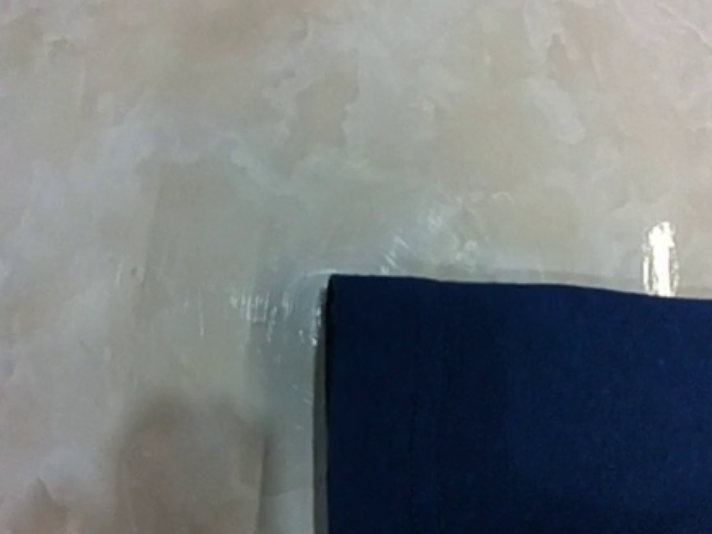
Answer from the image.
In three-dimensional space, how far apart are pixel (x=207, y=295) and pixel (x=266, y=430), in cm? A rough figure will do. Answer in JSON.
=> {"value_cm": 4}
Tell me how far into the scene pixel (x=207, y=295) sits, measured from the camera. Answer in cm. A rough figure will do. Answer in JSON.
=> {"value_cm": 13}
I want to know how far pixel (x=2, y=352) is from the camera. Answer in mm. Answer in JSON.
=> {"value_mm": 121}
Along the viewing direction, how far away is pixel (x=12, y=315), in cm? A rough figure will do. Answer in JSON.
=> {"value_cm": 12}
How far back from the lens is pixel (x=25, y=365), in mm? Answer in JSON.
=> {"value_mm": 122}
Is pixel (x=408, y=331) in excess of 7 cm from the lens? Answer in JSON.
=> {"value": true}
